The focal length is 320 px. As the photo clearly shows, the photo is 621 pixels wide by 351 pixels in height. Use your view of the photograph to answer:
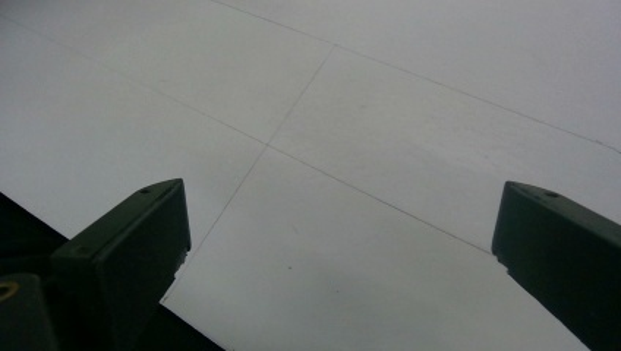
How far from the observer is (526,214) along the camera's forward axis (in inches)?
3.25

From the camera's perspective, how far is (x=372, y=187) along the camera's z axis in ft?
0.619

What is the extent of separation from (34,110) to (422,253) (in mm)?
281

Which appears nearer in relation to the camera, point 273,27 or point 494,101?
point 494,101

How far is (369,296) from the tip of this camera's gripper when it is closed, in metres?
0.082

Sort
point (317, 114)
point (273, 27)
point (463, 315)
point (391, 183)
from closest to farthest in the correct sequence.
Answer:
point (463, 315) < point (391, 183) < point (317, 114) < point (273, 27)

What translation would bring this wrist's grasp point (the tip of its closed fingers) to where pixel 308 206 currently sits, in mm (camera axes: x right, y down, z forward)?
(-10, 12, 75)

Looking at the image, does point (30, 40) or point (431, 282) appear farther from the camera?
point (30, 40)

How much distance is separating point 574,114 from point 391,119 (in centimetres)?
11.3

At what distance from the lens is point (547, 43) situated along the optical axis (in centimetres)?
21.9

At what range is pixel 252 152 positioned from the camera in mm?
203

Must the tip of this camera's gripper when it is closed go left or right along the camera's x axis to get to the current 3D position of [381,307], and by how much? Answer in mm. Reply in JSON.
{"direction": "right", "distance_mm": 28}

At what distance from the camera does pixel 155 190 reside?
0.082 metres

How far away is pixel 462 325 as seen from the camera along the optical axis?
158mm

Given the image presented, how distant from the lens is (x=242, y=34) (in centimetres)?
24.2

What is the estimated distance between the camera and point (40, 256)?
0.608 ft

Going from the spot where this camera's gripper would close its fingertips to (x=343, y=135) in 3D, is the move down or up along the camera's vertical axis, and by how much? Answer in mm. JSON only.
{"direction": "up", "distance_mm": 32}

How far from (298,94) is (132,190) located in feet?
0.405

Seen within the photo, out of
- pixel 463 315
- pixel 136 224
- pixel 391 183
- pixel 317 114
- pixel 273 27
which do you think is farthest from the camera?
pixel 273 27

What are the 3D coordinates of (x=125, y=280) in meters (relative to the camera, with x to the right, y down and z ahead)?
(-0.036, 0.021, 0.062)

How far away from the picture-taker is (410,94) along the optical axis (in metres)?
0.211

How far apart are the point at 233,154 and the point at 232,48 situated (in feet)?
0.290

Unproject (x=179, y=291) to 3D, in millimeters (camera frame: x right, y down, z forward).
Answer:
(-72, 64, 174)

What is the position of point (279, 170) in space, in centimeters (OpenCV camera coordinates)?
(-1.9, -0.3, 19.7)

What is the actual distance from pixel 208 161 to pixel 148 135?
4.9 cm

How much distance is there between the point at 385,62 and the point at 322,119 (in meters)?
0.063

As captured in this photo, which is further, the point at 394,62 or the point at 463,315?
the point at 394,62
